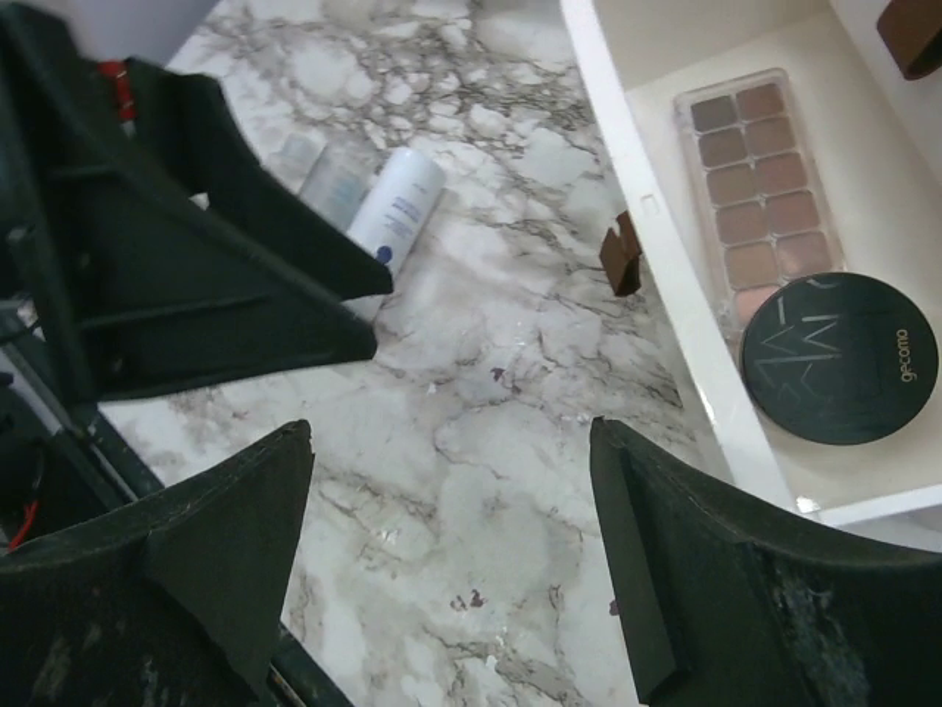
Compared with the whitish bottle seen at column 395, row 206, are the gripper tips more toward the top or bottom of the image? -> The gripper tips are nearer the bottom of the image than the whitish bottle seen at column 395, row 206.
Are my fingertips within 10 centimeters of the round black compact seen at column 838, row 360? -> No
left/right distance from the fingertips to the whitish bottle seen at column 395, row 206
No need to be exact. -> Roughly 5 centimeters left.
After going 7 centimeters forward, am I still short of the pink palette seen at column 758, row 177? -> Yes
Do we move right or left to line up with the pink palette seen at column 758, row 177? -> Right, no doubt.
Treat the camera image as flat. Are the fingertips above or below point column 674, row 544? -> The fingertips appear above point column 674, row 544 in the camera image.
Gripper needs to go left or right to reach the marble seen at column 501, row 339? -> right
